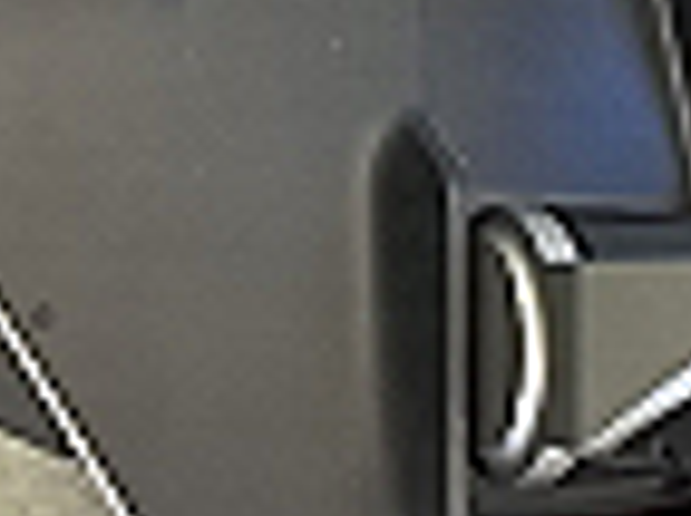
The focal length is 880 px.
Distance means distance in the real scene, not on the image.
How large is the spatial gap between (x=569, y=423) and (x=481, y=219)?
105 millimetres

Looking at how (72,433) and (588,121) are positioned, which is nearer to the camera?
(72,433)

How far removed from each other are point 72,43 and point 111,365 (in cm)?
14.9

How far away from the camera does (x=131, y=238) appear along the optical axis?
412 mm

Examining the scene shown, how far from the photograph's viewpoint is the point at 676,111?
0.54 meters

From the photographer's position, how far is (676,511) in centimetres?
48.3

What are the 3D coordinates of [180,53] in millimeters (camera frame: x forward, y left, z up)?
(427, 79, 99)

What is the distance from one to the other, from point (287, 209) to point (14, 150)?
124 millimetres

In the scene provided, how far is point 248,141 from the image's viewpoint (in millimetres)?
428

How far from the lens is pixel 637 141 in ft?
1.74

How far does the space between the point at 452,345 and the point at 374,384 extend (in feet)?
0.15

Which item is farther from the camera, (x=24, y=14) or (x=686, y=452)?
(x=24, y=14)

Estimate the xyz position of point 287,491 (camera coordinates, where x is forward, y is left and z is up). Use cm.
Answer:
(40.7, 2.5, -10.5)

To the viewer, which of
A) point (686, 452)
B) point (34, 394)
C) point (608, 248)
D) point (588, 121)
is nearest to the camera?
point (686, 452)

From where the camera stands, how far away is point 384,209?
16.94 inches

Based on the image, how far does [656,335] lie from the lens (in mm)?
306

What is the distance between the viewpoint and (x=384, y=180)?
0.43 meters

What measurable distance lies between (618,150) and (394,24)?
0.17 m

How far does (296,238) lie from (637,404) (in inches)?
7.09

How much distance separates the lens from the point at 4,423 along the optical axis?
0.45 m

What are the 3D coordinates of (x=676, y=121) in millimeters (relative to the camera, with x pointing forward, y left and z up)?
(537, -209, 86)

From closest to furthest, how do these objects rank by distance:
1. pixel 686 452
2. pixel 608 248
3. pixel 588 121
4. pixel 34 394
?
pixel 686 452, pixel 608 248, pixel 34 394, pixel 588 121
